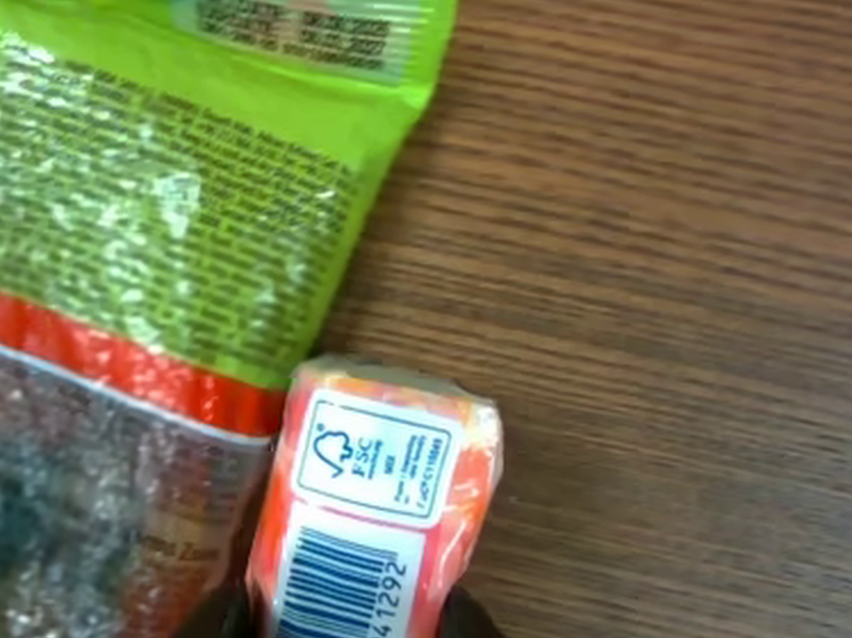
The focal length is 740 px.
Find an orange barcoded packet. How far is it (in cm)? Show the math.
Position in the image: (365, 557)
Endpoints: (251, 547), (446, 593)
Size in the image = sqrt((446 - 251)^2 + (593 - 547)^2) = 200 px
True size ≈ 2.3 cm
Depth = focal length * true size / size in the image = 740 * 2.3 / 200 = 8.5 cm
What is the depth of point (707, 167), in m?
0.135
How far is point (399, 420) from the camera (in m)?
0.084
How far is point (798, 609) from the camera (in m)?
0.135
